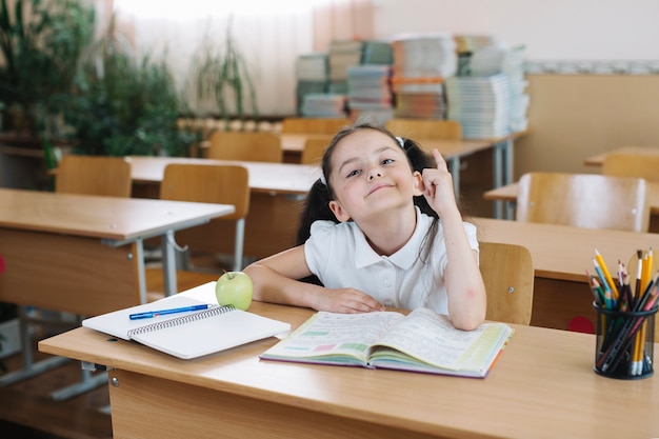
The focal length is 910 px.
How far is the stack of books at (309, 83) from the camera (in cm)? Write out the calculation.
Edges: (299, 55), (300, 114)
True size across the view ≈ 35.5 cm
Size in pixels = √((300 - 299)² + (114 - 55)²) = 59 px
Distance = focal length × true size / size in pixels = 910 × 35.5 / 59 = 547.5 cm
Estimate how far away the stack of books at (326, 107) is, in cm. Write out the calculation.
Edges: (301, 105), (345, 105)
True size across the view ≈ 25.9 cm
Size in pixels = 345 - 301 = 44 px
Distance = focal length × true size / size in pixels = 910 × 25.9 / 44 = 535.7 cm
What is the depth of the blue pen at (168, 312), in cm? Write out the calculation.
Edges: (128, 317), (208, 306)
True size across the view ≈ 14.8 cm
Size in pixels = √((208 - 128)² + (317 - 306)²) = 81 px
Distance = focal length × true size / size in pixels = 910 × 14.8 / 81 = 166.3 cm
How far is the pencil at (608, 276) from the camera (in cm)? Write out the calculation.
Edges: (594, 249), (618, 297)
True size across the view ≈ 7.9 cm
Size in pixels = √((618 - 594)² + (297 - 249)²) = 54 px
Distance = focal length × true size / size in pixels = 910 × 7.9 / 54 = 133.1 cm
